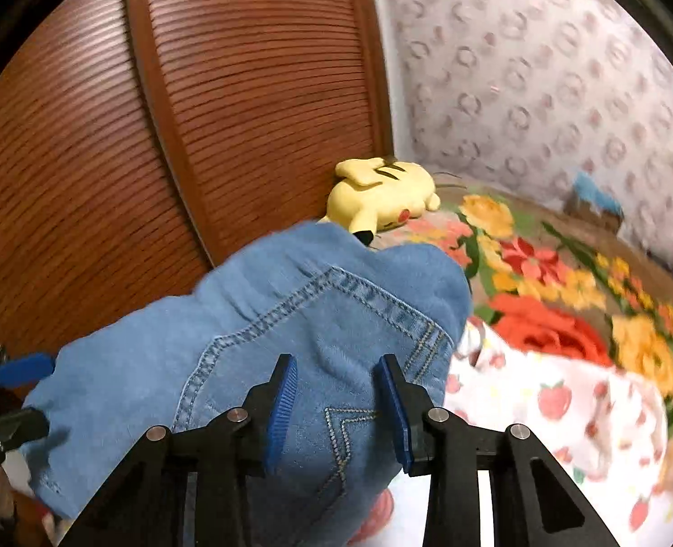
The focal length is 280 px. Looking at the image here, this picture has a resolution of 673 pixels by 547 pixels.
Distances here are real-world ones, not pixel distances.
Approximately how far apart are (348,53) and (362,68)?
0.227ft

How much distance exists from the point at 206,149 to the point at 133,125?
141 millimetres

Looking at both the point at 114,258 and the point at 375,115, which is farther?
the point at 375,115

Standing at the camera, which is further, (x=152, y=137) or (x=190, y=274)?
(x=190, y=274)

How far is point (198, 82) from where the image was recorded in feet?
1.183

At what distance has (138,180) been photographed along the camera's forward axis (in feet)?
1.151

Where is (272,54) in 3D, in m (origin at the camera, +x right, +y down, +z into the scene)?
(-0.125, -0.449, 0.452)

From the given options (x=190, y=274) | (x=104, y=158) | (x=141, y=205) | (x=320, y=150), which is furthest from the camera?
(x=320, y=150)

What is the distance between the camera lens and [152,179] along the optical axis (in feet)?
1.210

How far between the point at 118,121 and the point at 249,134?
0.255 metres

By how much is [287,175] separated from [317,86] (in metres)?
0.235

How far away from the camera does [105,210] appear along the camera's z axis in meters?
0.319

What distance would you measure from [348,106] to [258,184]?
347 millimetres

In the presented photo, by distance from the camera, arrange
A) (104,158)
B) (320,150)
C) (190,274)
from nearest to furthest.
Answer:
1. (104,158)
2. (190,274)
3. (320,150)

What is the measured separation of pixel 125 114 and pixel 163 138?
7.9 cm

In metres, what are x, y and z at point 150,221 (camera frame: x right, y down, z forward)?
(-0.296, -0.091, 0.388)

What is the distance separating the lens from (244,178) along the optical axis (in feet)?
1.692

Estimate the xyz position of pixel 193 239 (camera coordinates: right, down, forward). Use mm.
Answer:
(-250, -65, 465)

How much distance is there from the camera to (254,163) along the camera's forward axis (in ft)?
1.718

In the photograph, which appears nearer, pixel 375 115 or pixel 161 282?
pixel 161 282

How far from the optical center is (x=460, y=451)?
5.7cm

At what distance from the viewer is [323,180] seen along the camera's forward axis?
27.14 inches

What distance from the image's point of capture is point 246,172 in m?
0.515
